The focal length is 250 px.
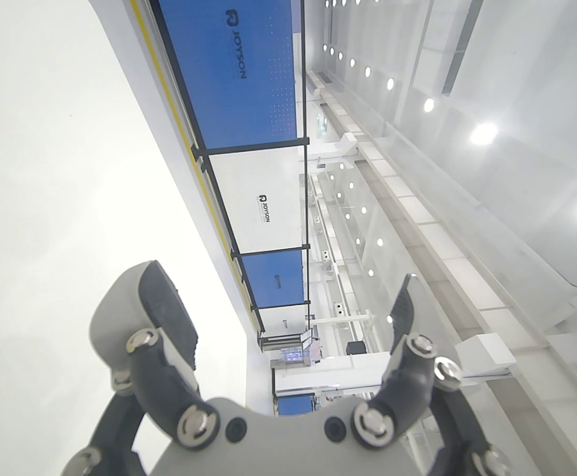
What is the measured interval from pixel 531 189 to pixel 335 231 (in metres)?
4.304

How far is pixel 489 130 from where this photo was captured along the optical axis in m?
3.575

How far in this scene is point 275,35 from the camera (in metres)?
1.858

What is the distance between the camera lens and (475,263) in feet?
12.076

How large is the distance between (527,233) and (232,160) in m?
3.772

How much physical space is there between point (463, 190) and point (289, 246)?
10.715 feet

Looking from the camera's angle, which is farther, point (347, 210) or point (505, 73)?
point (347, 210)

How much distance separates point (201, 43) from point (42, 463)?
2.387 meters

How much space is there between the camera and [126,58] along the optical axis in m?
1.431

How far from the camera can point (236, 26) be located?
182.1 centimetres

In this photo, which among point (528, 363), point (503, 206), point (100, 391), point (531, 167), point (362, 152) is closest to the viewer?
point (100, 391)

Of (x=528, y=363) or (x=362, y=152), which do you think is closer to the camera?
(x=528, y=363)

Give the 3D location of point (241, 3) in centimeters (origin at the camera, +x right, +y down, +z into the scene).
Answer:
(-32.3, -159.2, 174.7)

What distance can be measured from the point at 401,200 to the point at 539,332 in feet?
9.501

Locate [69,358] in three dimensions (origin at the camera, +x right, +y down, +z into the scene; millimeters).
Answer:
(-205, 112, 202)

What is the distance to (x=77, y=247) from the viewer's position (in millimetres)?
235

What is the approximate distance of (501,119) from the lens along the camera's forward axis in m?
3.389

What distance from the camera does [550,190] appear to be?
2799mm

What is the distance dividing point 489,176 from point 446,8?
9.594ft

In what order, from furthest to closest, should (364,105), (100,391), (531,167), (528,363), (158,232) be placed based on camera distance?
1. (364,105)
2. (531,167)
3. (528,363)
4. (158,232)
5. (100,391)

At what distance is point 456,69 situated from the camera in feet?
13.595

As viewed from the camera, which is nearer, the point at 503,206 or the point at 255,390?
the point at 255,390

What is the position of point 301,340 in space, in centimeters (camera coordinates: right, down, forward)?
(21.5, 168.3, 373.0)
